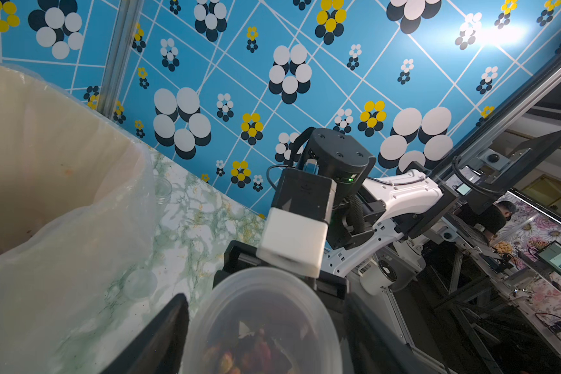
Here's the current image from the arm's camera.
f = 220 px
Query: How far do the arm's fingertips sit from the big beige bin at (25,151)?
Options: 12 cm | 22 cm | 39 cm
Result: 39 cm
